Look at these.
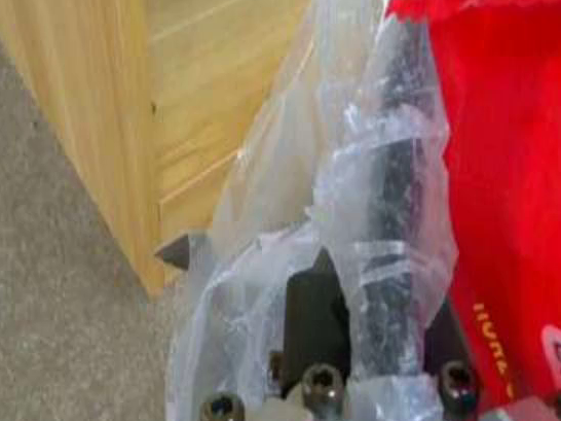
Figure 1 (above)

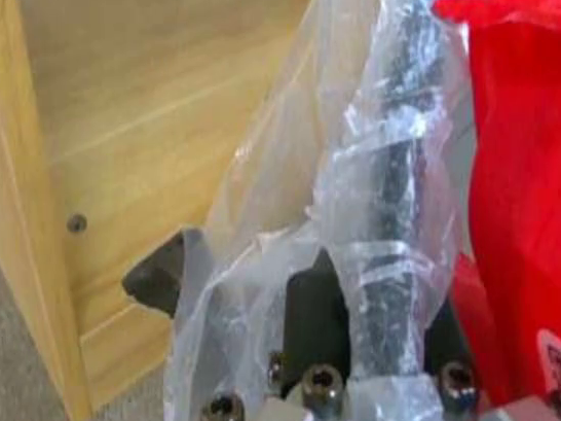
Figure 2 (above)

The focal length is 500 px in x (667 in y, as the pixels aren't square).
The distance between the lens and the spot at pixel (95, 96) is 0.454 m.
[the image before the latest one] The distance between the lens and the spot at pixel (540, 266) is 0.093 m.
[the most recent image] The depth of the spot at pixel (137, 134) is 0.440 m.
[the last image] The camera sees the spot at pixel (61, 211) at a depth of 0.382 m.
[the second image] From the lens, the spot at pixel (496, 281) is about 0.104 m away.
